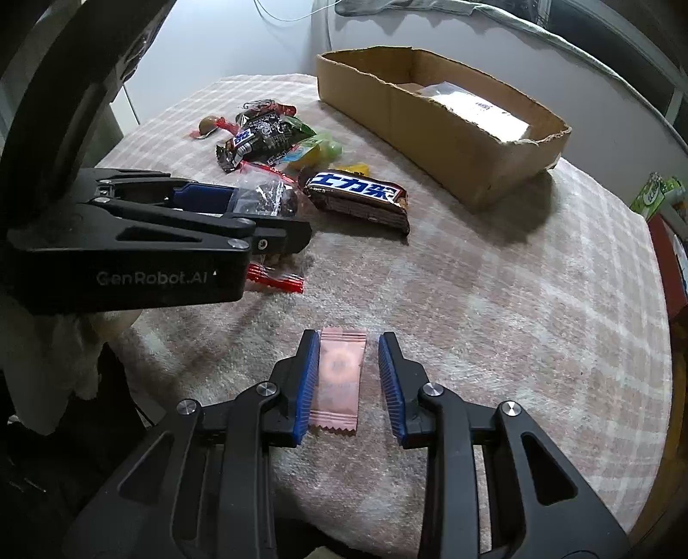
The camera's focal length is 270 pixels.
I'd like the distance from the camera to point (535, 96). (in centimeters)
Looking through the camera, point (535, 96) is about 44.2 centimeters away.

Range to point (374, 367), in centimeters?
The estimated depth of point (374, 367) from the camera is 12.1 centimeters.

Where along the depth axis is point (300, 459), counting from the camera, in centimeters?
The range from the camera to point (300, 459) is 9.7 centimeters.

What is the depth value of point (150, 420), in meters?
The camera sees point (150, 420) at a depth of 0.098 meters.

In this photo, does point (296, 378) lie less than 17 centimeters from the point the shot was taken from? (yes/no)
Yes

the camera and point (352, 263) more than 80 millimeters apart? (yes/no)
Yes

